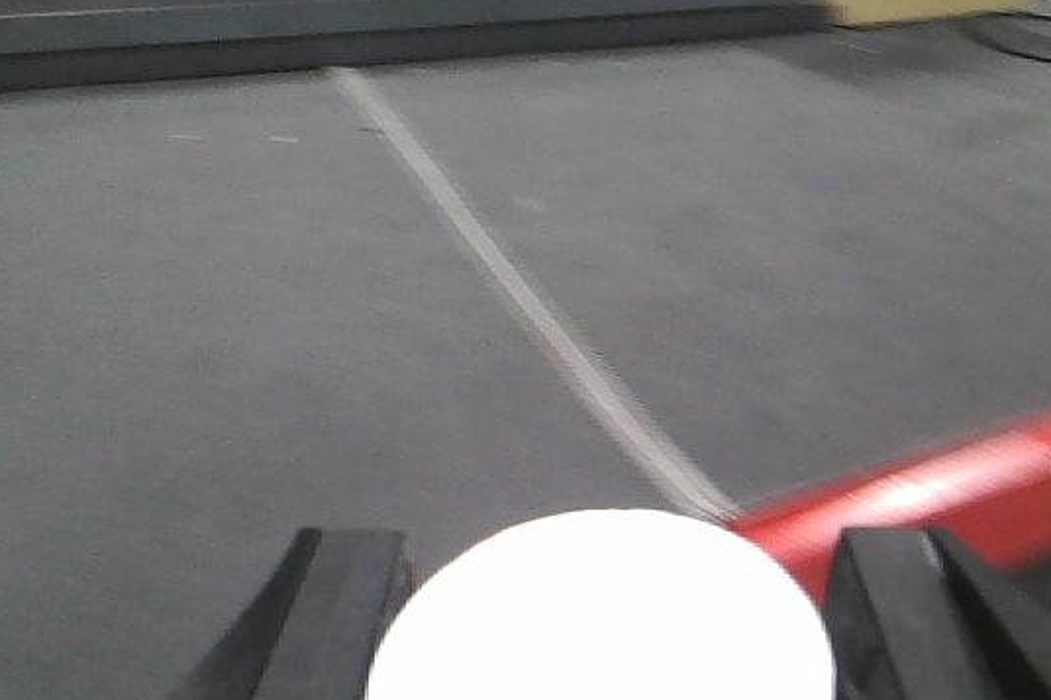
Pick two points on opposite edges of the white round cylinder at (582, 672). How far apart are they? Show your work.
Physical size: about 4.6 cm
Opposite edges: (371, 672), (834, 672)
Apparent size = 834 - 371 = 463 px
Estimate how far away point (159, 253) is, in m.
0.813
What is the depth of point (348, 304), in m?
0.762
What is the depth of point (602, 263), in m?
0.846
